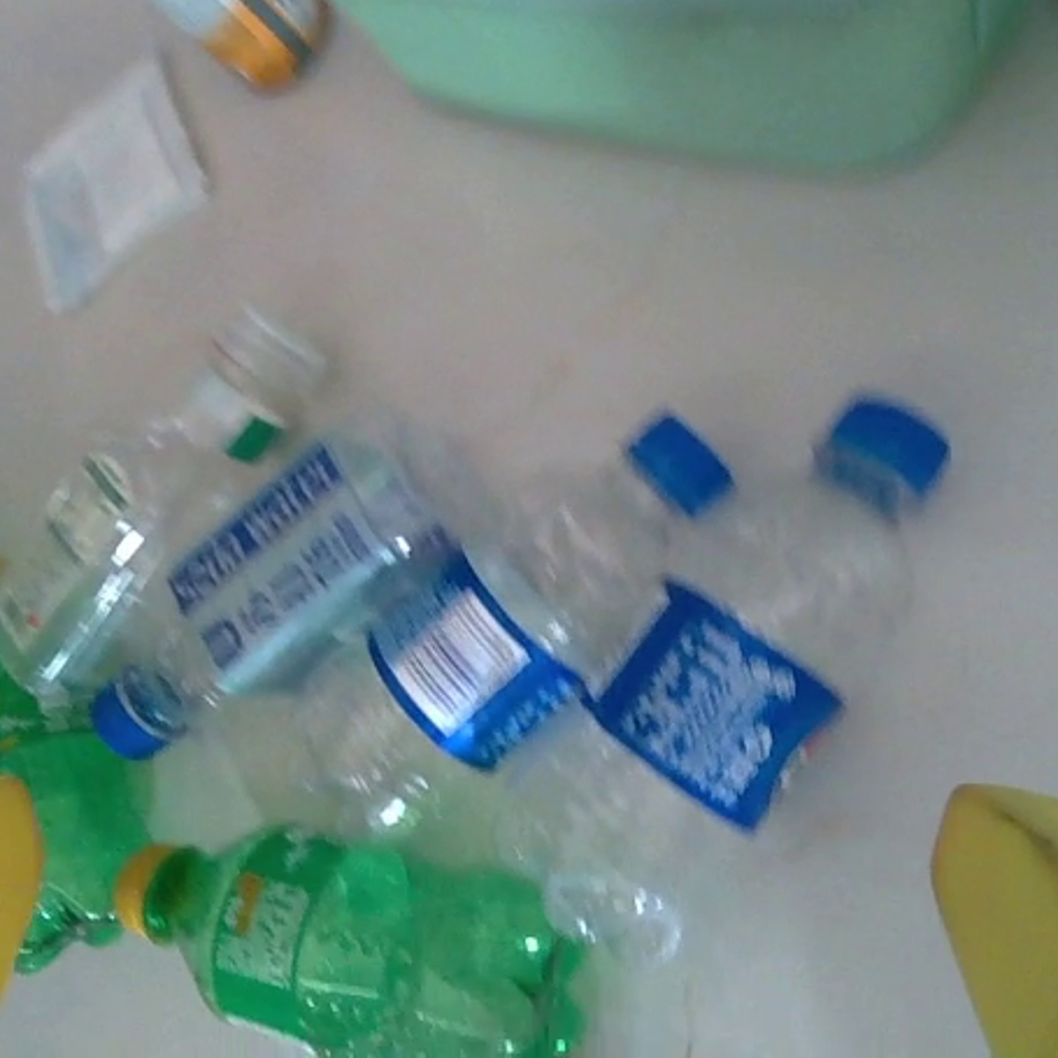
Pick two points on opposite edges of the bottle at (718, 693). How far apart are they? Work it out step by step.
Physical size ≈ 15.5 cm
Edge pixels: (554, 918), (919, 419)
Apparent size = √((919 − 554)² + (918 − 419)²) = 618 px
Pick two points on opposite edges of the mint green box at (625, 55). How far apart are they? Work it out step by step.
Physical size ≈ 19.8 cm
Edge pixels: (384, 55), (996, 55)
Apparent size = 996 − 384 = 612 px
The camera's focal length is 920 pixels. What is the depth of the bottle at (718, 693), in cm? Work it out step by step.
Distance from the camera = focal length × physical size / apparent size = 920 × 15.5 / 618 = 23.1 cm
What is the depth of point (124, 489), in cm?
32.2
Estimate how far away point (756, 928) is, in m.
0.256
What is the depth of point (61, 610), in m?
0.326
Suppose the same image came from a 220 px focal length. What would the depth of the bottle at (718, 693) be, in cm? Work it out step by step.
Distance from the camera = focal length × physical size / apparent size = 220 × 15.5 / 618 = 5.5 cm
